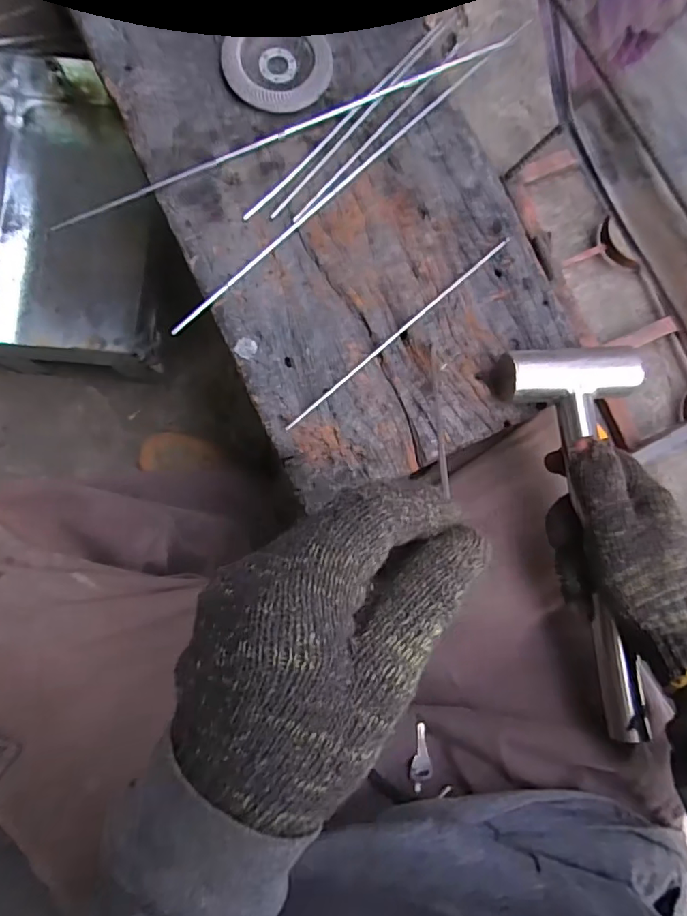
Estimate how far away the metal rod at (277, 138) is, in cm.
40.1
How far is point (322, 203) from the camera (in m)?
0.395
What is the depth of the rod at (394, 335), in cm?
39.2
